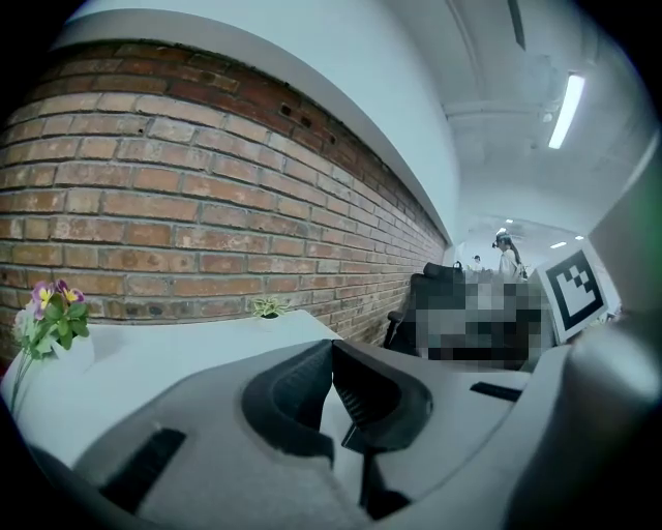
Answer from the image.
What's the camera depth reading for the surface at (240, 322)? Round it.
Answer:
38 cm
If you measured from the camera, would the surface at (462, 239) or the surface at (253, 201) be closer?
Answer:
The surface at (253, 201)
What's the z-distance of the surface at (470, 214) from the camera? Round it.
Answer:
234 cm
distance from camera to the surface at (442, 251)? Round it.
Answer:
238 cm
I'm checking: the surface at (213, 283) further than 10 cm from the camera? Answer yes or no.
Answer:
Yes
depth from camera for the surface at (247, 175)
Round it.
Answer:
34 cm
